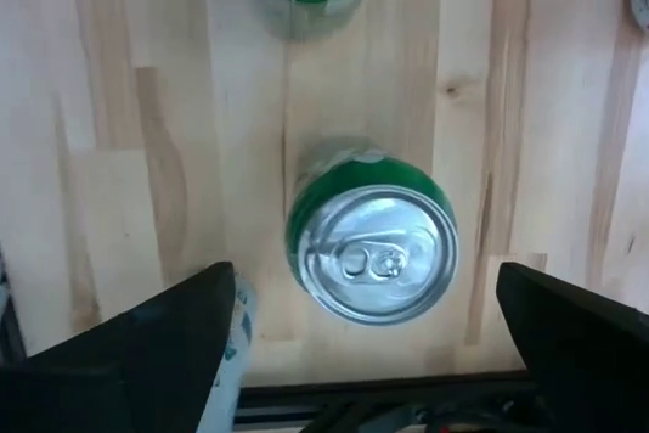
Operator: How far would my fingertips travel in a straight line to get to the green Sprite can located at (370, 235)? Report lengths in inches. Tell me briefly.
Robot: About 1.0 inches straight-line.
